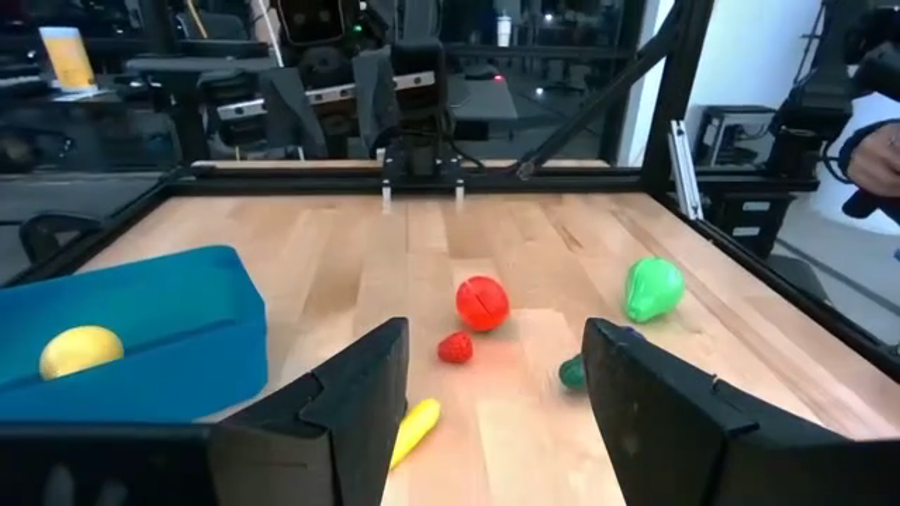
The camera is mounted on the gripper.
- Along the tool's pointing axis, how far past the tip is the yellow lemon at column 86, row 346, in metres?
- ~0.16 m
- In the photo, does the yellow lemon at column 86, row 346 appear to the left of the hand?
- yes
